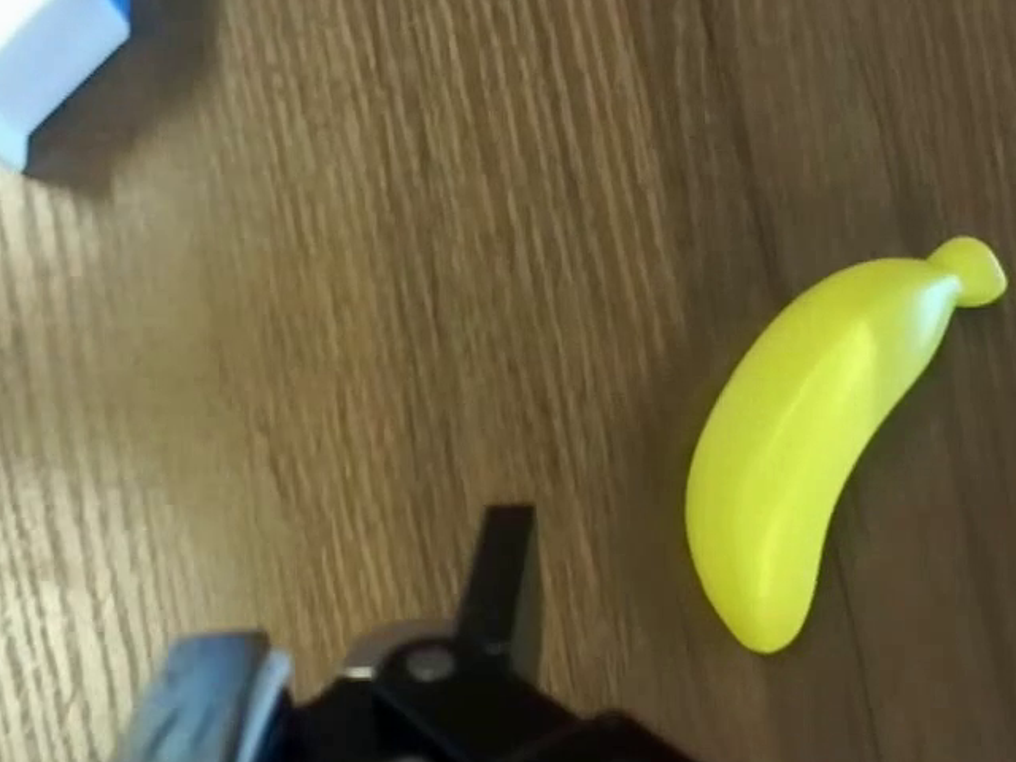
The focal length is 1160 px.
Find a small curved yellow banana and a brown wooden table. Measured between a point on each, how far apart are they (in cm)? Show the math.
Small curved yellow banana: at (804, 431), depth ~ 25.6 cm
Brown wooden table: at (350, 242), depth ~ 24.9 cm
Gap across the image ~ 10.6 cm
Depth gap = 25.6 - 24.9 = 0.7 cm
Total distance = sqrt(gap across the image**2 + depth gap**2) = sqrt(10.6**2 + 0.7**2) = 10.6 cm
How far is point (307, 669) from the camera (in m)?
0.246
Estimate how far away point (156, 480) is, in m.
0.234
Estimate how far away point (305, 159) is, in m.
0.246
